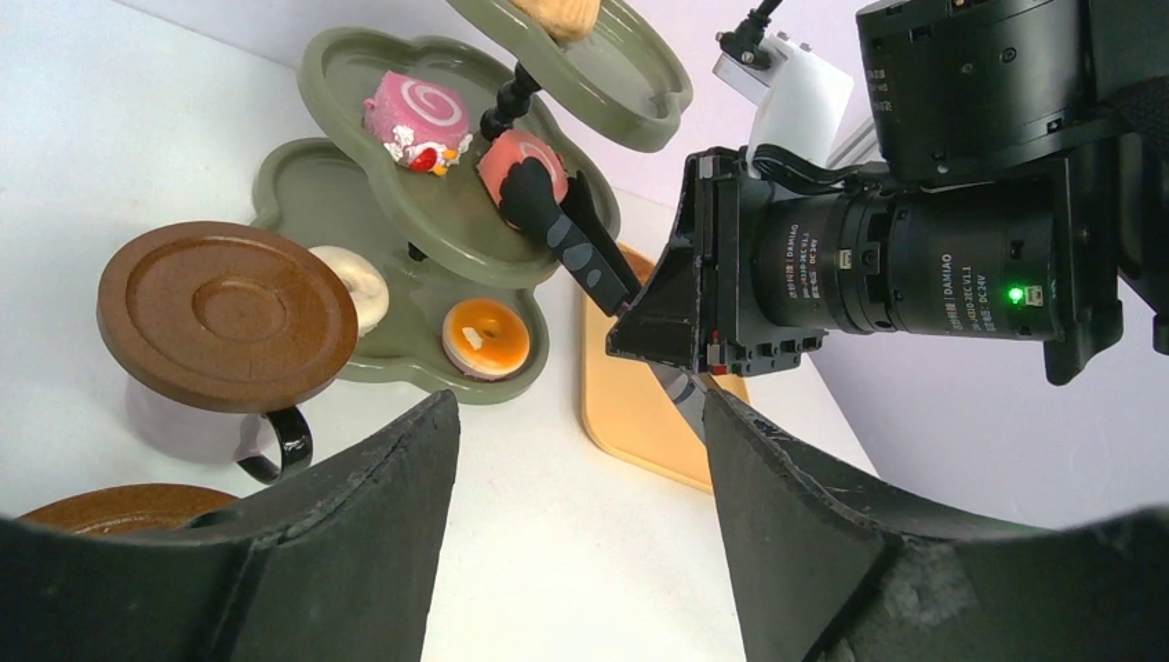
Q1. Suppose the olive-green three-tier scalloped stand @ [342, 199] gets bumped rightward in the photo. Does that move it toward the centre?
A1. yes

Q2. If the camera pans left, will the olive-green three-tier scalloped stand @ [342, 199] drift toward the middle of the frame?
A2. yes

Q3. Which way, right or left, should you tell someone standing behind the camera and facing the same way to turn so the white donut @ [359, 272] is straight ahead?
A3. left

